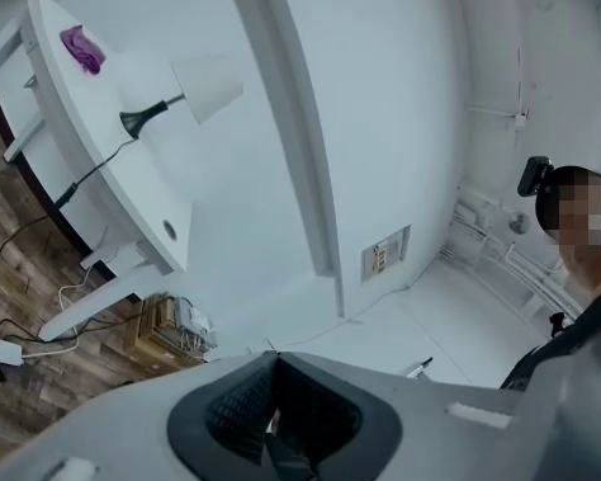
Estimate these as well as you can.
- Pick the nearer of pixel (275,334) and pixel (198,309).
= pixel (198,309)
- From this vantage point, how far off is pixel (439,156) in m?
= 1.35
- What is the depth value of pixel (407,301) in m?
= 1.95
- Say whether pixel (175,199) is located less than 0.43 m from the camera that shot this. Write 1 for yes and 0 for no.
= 0
